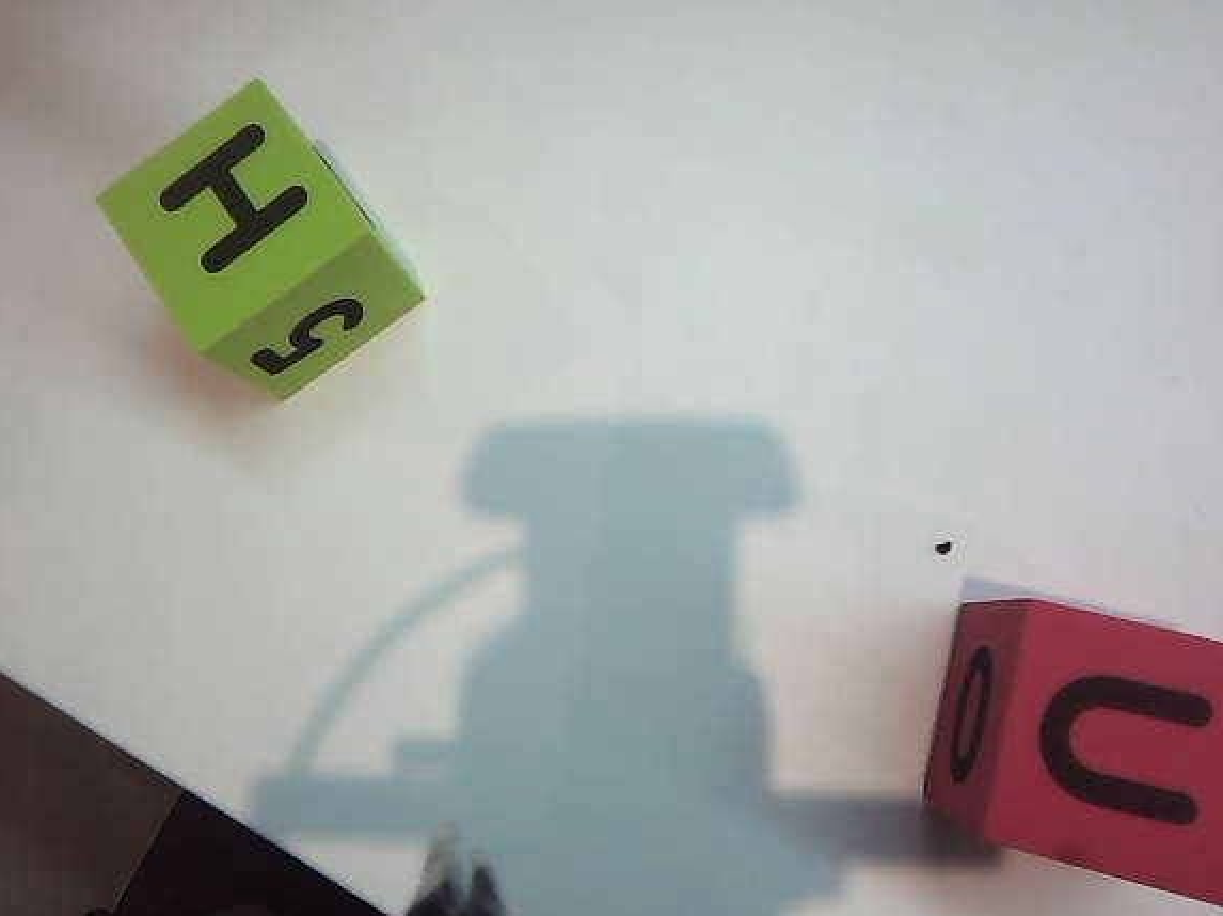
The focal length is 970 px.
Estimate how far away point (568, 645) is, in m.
0.260
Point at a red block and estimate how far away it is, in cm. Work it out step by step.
Location: (1085, 748)
Edge pixels: (1064, 861), (1123, 618)
Span in pixels = √((1123 − 1064)² + (861 − 618)²) = 250 px
Real span ≈ 5.0 cm
Depth = focal length × real span / span in pixels = 970 × 5.0 / 250 = 19.4 cm
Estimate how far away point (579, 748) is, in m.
0.256
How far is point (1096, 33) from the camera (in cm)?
26.2
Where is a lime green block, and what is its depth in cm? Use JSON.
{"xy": [252, 235], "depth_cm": 23.3}
